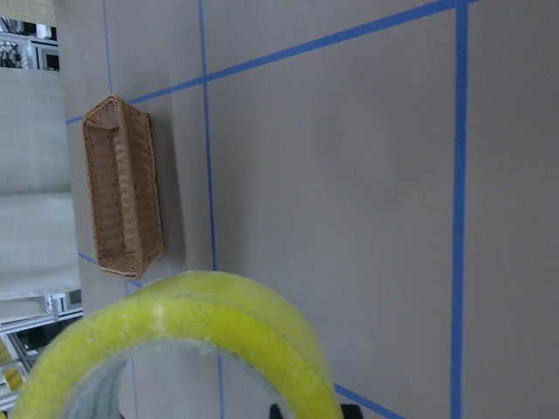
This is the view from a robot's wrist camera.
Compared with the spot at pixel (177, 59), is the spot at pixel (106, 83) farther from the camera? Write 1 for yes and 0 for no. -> 1
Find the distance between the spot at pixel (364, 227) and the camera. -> Looks like 43.3 cm.
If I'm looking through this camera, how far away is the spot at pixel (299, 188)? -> It's about 50.6 cm away.
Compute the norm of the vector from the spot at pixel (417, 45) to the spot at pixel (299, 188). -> Somewhere around 21.3 cm.
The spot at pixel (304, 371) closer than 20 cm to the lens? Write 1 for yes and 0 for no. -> 1
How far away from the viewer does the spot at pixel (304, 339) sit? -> That's 14.4 cm.
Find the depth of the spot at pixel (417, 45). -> Roughly 36.3 cm from the viewpoint.
